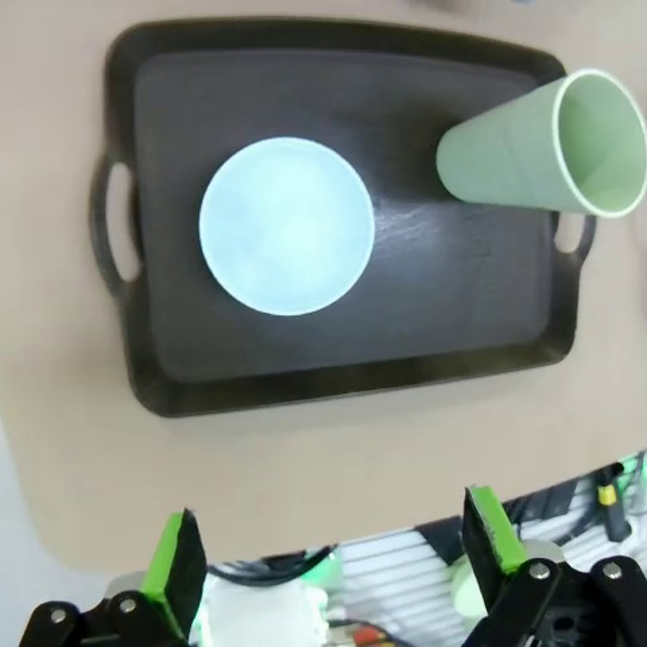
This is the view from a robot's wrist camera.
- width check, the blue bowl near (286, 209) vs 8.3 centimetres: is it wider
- yes
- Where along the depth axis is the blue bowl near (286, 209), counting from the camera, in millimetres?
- approx. 347 millimetres
